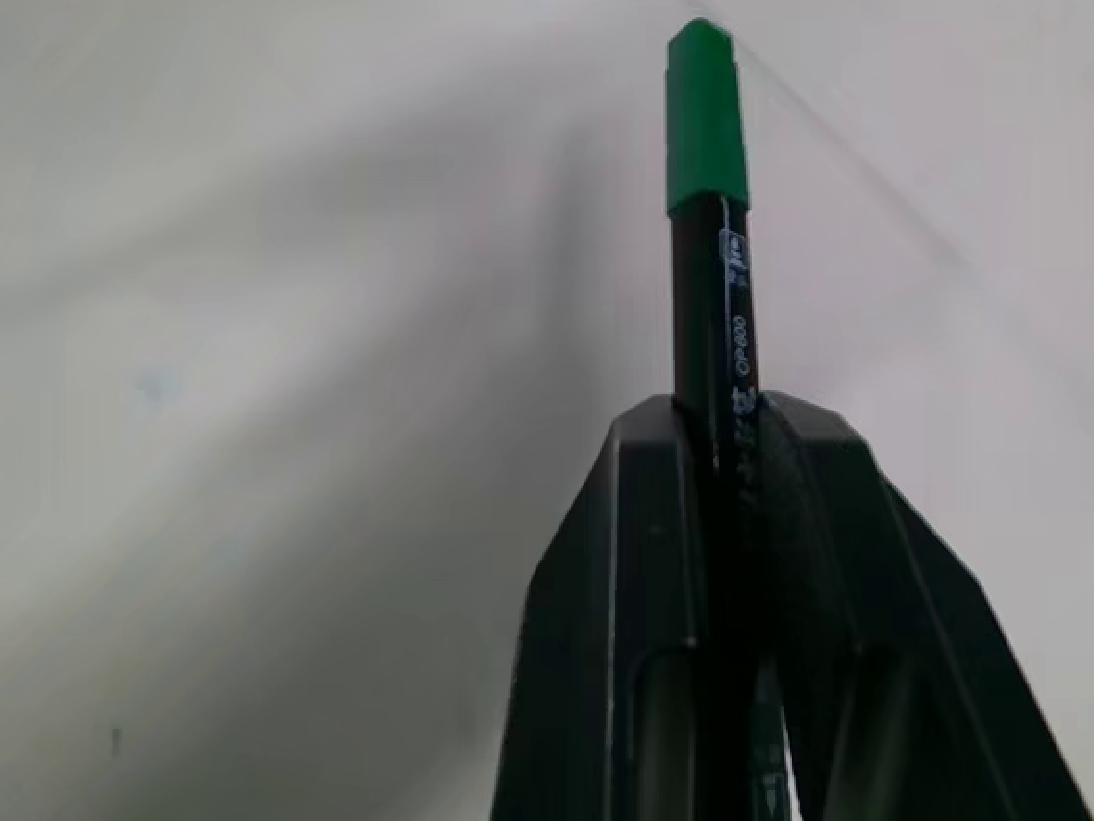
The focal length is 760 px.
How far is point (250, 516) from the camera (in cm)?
15.7
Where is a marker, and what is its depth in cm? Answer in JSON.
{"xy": [716, 331], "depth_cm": 9.3}
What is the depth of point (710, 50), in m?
0.116
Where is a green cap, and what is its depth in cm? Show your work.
Location: (706, 114)
Opposite edges: (666, 119), (741, 114)
Span in the image = √((741 − 666)² + (119 − 114)²) = 75 px
True span ≈ 1.1 cm
Depth = focal length × true span ÷ span in the image = 760 × 1.1 ÷ 75 = 11.1 cm
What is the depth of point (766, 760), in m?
0.070
